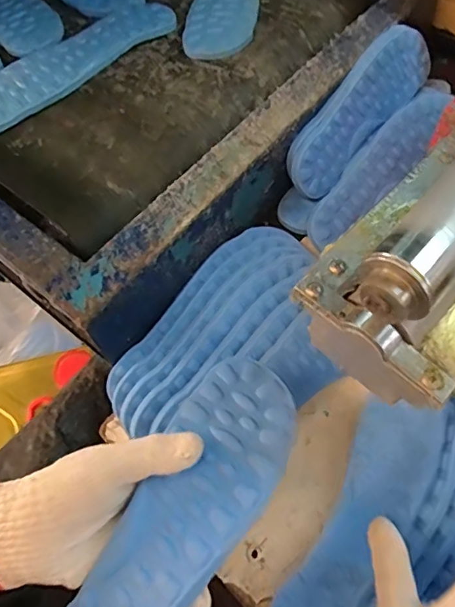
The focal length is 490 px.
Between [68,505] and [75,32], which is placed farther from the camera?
[75,32]

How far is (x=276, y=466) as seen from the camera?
1.020ft

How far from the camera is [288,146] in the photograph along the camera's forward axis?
495 millimetres

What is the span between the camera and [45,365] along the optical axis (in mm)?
802

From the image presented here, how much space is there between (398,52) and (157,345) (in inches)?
15.80

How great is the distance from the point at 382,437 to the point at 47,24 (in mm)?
590

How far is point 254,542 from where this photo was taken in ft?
1.352

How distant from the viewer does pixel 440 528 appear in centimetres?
35.1

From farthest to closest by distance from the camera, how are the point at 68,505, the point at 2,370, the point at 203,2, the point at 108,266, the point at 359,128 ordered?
the point at 2,370 → the point at 203,2 → the point at 359,128 → the point at 108,266 → the point at 68,505

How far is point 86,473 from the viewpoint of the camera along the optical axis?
296 millimetres

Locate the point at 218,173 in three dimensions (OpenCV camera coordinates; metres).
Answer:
(-0.008, -0.122, 0.457)

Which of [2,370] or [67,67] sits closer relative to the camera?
[67,67]

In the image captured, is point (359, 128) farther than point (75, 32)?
No

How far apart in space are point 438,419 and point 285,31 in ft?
1.486

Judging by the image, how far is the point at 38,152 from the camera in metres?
0.501

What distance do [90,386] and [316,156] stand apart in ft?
1.065

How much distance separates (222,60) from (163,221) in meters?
0.230

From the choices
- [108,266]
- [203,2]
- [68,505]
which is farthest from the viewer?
[203,2]

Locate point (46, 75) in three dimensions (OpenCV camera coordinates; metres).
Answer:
(-0.199, -0.251, 0.542)

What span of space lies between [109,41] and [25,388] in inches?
20.89

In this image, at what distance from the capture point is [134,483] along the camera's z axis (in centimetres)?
30.9

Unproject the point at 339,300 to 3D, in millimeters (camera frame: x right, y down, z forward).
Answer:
(63, -2, 274)

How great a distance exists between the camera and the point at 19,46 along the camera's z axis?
57.0 centimetres
